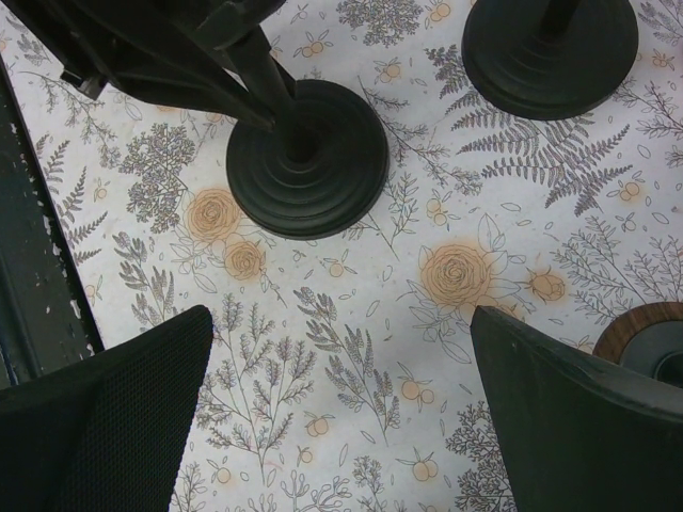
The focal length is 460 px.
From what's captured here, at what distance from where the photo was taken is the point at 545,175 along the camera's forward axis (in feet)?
0.984

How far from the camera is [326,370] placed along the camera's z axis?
0.293m

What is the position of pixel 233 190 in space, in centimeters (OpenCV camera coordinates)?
(-7.4, -4.5, 31.7)

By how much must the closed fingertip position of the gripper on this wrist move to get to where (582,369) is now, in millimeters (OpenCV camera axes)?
(48, 3, -58)

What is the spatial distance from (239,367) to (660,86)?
333 mm

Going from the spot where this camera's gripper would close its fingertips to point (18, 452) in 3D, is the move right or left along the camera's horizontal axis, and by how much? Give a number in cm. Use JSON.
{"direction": "left", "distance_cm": 4.5}

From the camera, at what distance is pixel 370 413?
0.284 meters

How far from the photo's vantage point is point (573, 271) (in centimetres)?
28.5

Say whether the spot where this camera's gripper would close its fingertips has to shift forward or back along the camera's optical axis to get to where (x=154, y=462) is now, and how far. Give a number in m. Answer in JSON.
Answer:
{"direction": "back", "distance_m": 0.043}

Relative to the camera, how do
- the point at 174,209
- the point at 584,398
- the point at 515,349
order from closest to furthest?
the point at 584,398 < the point at 515,349 < the point at 174,209

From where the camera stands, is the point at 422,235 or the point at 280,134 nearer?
the point at 280,134

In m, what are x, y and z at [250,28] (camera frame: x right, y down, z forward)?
(-0.036, -0.090, 0.182)

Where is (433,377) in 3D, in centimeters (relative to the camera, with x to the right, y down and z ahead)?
(5.7, 7.5, 28.3)

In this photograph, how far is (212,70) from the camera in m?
0.213

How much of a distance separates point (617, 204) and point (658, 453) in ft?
0.886

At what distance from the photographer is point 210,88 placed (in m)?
0.221

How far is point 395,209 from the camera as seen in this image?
0.310 meters

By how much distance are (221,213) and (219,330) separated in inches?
3.20

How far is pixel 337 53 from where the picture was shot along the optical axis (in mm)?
341

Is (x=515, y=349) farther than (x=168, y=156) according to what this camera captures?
No

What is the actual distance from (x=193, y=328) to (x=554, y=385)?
9.5 centimetres

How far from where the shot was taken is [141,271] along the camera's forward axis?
12.83 inches

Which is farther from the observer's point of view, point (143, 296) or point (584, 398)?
point (143, 296)

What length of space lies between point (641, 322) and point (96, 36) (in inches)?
12.53

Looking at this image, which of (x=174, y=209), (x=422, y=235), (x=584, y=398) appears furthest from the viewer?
(x=174, y=209)

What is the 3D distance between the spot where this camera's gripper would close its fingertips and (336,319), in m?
0.152

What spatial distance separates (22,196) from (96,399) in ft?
1.127
